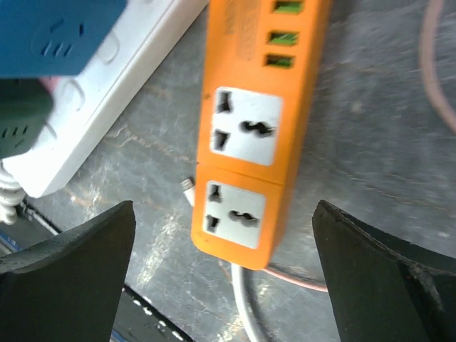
To slide the orange power strip at (265, 32) toward the blue cube adapter, which way do I push it, right or left, from the camera's view? left
Suppose a depth-based mist overlay is applied to the picture. Which of the white power strip at (93, 96) or the blue cube adapter would be hidden more by the mist? the white power strip
If the picture were reflected across its vertical centre line, is the orange power strip at (265, 32) then to the left or right of the blue cube adapter? left
Would the white power strip at (93, 96) need a longer hook than the blue cube adapter to pull it in to the camera? yes
